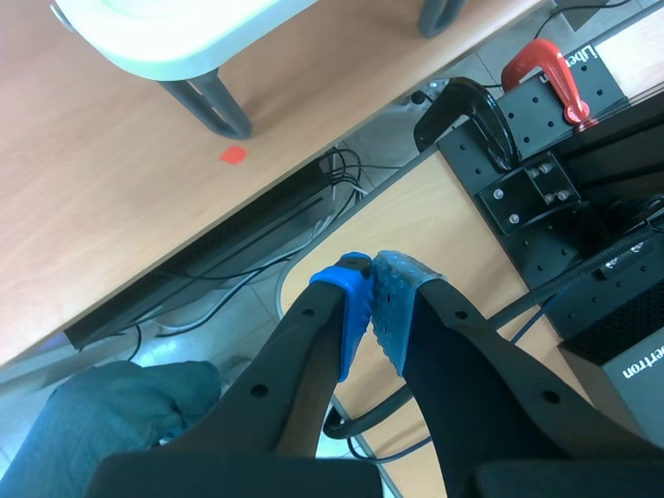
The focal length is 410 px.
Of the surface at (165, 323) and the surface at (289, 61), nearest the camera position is the surface at (289, 61).
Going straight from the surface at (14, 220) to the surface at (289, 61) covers 35.8 cm.
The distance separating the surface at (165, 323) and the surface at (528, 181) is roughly 107.3 cm.
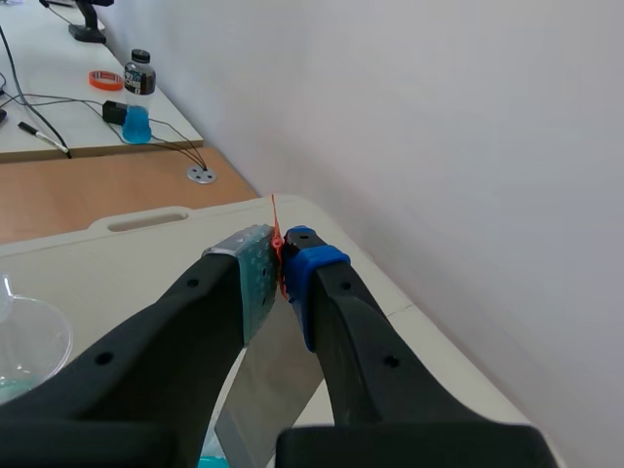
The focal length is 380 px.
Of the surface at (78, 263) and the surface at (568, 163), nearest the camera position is the surface at (78, 263).
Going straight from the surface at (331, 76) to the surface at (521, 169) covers 39.1 cm.
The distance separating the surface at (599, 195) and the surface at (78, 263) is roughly 62.5 cm.
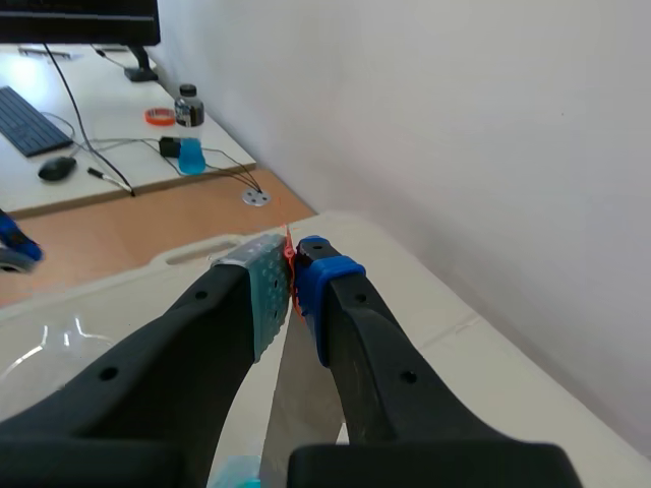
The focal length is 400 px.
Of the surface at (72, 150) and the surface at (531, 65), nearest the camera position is the surface at (531, 65).
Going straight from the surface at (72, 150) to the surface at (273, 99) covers 54.4 cm.
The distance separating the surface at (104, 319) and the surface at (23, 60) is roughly 146.9 cm.
